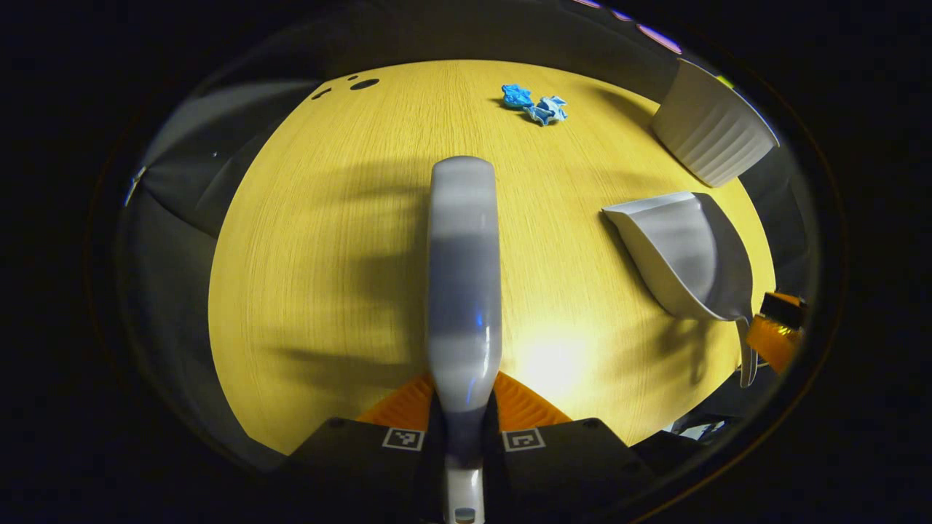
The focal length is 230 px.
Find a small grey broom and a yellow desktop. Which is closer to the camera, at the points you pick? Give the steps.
Small grey broom: at (464, 276), depth ≈ 10.1 cm
Yellow desktop: at (328, 255), depth ≈ 15.6 cm
Depths: 10.1 < 15.6
Closer to the camera: small grey broom
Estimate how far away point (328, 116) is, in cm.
22.0
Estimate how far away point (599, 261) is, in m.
0.160
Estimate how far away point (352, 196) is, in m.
0.174
